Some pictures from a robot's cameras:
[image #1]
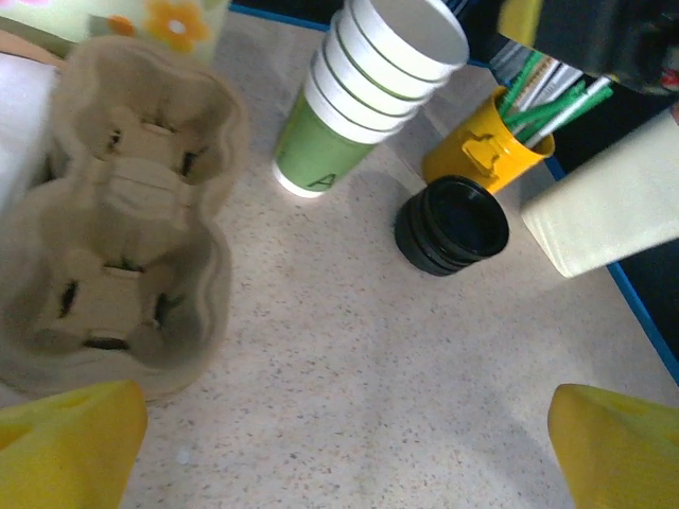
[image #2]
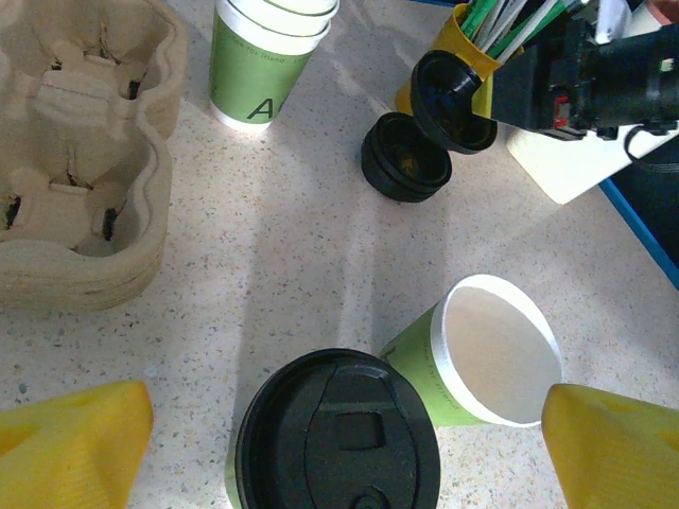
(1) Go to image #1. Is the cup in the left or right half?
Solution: Right
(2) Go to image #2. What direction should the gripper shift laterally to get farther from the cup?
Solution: Left
